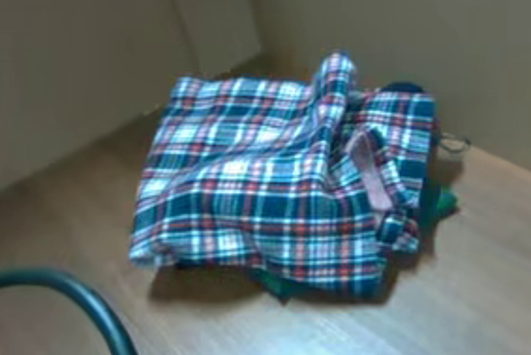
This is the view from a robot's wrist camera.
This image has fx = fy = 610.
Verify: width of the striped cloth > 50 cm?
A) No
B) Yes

A)

